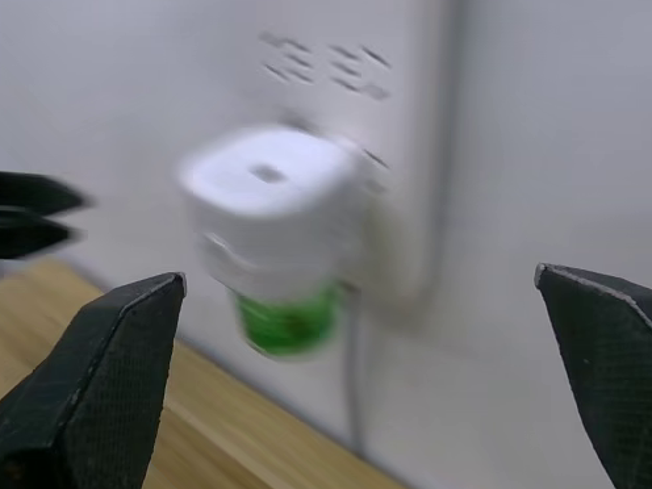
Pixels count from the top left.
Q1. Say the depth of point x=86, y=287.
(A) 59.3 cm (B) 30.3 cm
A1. (A)

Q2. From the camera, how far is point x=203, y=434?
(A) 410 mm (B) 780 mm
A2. (A)

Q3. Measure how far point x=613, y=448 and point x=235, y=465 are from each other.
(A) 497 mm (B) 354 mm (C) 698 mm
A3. (B)

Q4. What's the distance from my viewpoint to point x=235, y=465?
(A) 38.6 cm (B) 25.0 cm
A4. (A)

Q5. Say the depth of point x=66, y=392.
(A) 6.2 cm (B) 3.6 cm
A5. (A)

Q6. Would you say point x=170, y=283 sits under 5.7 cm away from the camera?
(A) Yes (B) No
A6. (B)

